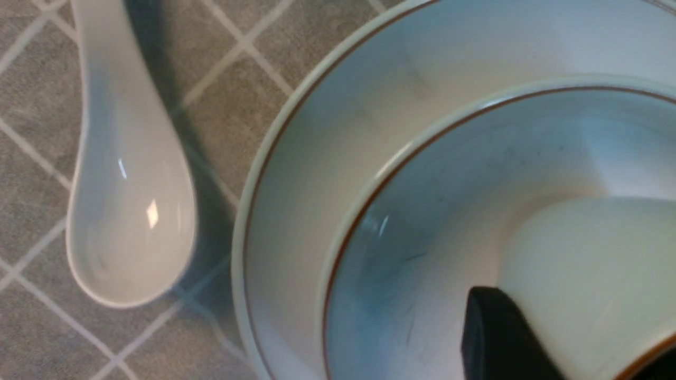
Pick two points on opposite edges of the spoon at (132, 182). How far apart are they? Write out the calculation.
Physical size ≈ 8.5 cm
Endpoints: (129, 306), (136, 44)
Apparent size = √((136 − 129)² + (306 − 44)²) = 262 px
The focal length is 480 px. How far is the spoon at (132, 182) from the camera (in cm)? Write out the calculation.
Distance from the camera = focal length × physical size ÷ apparent size = 480 × 8.5 ÷ 262 = 15.6 cm
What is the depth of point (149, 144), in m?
0.154
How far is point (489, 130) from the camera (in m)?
0.141
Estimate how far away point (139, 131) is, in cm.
15.3
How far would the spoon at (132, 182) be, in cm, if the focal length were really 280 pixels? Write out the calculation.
Distance from the camera = focal length × physical size ÷ apparent size = 280 × 8.5 ÷ 262 = 9.1 cm
